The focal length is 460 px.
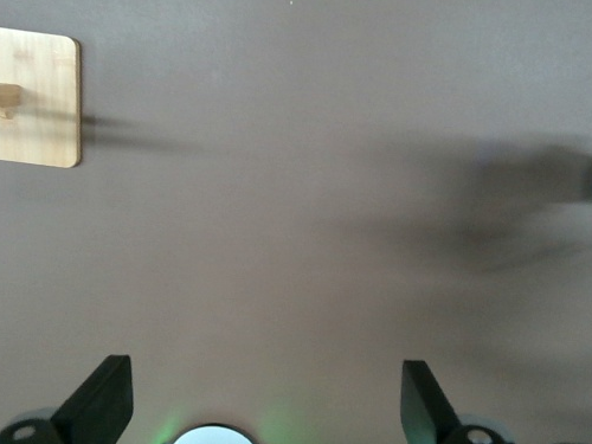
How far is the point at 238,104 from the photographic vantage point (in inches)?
22.43

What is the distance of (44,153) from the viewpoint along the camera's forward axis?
570 millimetres

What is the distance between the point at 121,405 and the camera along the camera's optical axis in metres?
0.145

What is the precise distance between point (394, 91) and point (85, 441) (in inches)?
20.94

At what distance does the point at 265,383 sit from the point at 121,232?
1.006 feet

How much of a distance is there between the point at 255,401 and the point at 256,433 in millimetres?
60

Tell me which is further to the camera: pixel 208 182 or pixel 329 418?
pixel 329 418

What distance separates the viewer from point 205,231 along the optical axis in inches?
24.37

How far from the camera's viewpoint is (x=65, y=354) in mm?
672

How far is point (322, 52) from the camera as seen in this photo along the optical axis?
553mm

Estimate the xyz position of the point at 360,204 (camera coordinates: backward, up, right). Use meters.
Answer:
(-0.613, 0.024, 0.086)

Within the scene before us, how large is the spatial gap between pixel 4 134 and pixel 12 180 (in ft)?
0.206

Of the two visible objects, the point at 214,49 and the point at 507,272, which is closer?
the point at 214,49

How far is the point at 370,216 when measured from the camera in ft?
2.029

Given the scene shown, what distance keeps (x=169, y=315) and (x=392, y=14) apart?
49.6 cm

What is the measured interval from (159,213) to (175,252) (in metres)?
0.059

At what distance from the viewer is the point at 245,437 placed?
724mm

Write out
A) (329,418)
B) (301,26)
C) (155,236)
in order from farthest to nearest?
(329,418) → (155,236) → (301,26)

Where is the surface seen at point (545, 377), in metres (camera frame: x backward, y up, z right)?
(-0.705, -0.238, 0.383)

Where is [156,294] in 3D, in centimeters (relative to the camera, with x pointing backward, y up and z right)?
(-64.6, -10.1, -19.5)

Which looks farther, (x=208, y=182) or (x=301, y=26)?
(x=208, y=182)

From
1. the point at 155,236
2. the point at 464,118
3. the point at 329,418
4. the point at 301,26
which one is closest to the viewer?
the point at 301,26

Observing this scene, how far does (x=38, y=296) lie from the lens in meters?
0.643
